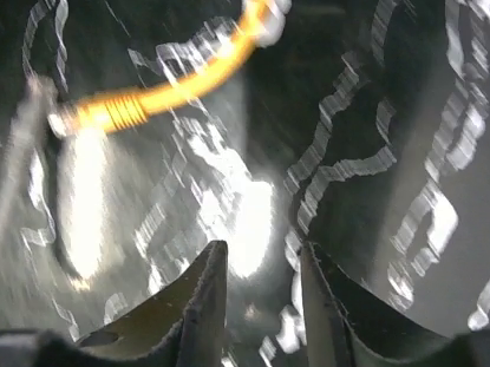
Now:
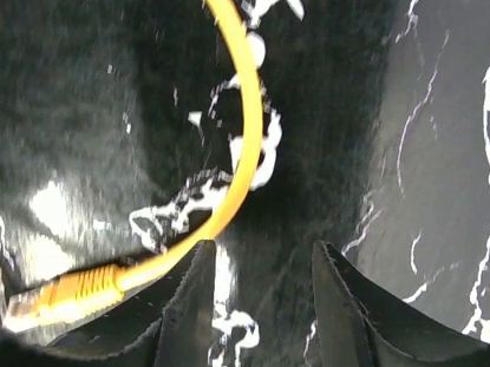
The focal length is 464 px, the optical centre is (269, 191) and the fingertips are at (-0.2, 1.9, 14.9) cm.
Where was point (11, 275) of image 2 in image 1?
[60, 87]
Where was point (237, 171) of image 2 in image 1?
[243, 21]
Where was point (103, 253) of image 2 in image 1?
[132, 77]
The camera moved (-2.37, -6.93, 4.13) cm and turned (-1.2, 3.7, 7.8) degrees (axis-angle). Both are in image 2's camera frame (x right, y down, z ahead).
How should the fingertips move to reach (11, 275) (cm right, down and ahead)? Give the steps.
In image 1: (60, 87)
Lens distortion: small
With the camera's turn undone = (60, 87) rotated by (1.2, -3.7, -7.8) degrees = (8, 106)
Shift in y = 106 - 275 = -169 px
Pixels from centre = 106 - 191 = -85 px
Depth = (focal length × move down - pixels from centre × move ahead) / shift = (464 × (-6.93) - (-85) × 4.13) / (-169) = (-3215.52 - (-351.05)) / (-169) = -2864.47 / (-169) = 16.9 cm
Right of the camera = (x - centre x) × depth / focal length = (11 - 269) × 16.9 / 464 = -9.4 cm
Down from the camera = (y - centre y) × depth / focal length = (275 - 191) × 16.9 / 464 = 3.1 cm
Offset = (right, down, depth) - fingertips = (-9.4, 3.1, 16.9) - (-0.2, 1.9, 14.9) = (-9.2, 1.2, 2.0) cm
Between the fingers? no
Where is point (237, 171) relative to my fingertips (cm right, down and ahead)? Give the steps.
In image 1: (243, 21)
Lens distortion: small
With the camera's turn undone = (243, 21) rotated by (1.2, -3.7, -7.8) degrees = (189, 16)
Shift in y = 16 - 171 = -155 px
Pixels from centre = 16 - 191 = -175 px
Depth = (focal length × move down - pixels from centre × move ahead) / shift = (464 × (-6.93) - (-175) × 4.13) / (-155) = (-3215.52 - (-722.75)) / (-155) = -2492.77 / (-155) = 16.1 cm
Right of the camera = (x - centre x) × depth / focal length = (237 - 269) × 16.1 / 464 = -1.1 cm
Down from the camera = (y - centre y) × depth / focal length = (171 - 191) × 16.1 / 464 = -0.7 cm
Offset = (right, down, depth) - fingertips = (-1.1, -0.7, 16.1) - (-0.2, 1.9, 14.9) = (-0.9, -2.6, 1.2) cm
Between the fingers? no
